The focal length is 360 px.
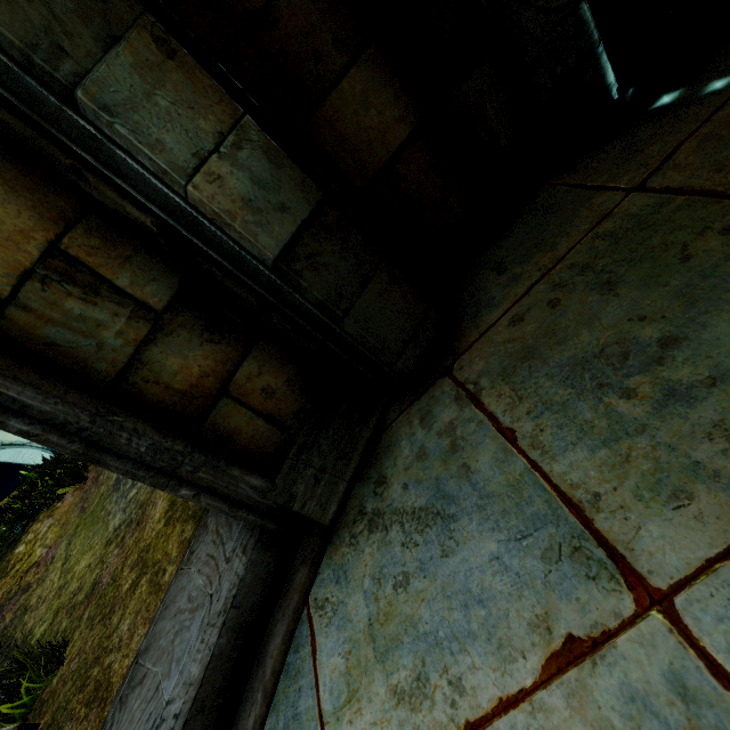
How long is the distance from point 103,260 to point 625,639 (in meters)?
2.01

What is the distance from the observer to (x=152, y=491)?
4.43m

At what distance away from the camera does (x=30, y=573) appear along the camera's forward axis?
564 centimetres

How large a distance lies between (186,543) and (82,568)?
2.73 metres

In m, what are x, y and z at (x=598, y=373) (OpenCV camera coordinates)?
(0.80, 0.03, 1.25)

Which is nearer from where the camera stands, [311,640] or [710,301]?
[710,301]

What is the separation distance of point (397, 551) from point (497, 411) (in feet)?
2.21

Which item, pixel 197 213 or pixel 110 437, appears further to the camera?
pixel 110 437

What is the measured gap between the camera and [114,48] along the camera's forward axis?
1.07 meters

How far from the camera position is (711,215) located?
127 cm

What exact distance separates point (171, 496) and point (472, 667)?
147 inches

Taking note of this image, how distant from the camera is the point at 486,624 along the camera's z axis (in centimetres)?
107

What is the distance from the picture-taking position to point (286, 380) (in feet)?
6.10

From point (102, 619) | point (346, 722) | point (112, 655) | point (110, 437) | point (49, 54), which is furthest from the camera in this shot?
point (102, 619)

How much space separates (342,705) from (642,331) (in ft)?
5.29

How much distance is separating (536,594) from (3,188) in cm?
214

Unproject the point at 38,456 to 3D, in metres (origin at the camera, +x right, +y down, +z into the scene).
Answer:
(-8.65, 2.43, 9.66)

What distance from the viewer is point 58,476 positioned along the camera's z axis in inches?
275

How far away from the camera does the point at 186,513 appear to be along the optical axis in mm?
3506

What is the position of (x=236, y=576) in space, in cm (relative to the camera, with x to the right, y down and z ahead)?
(-58, 96, 166)

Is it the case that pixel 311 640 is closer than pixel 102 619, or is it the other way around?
pixel 311 640

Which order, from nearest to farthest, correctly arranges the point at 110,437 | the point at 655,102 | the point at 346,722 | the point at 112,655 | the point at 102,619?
the point at 346,722 → the point at 110,437 → the point at 655,102 → the point at 112,655 → the point at 102,619

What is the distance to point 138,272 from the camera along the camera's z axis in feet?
4.86
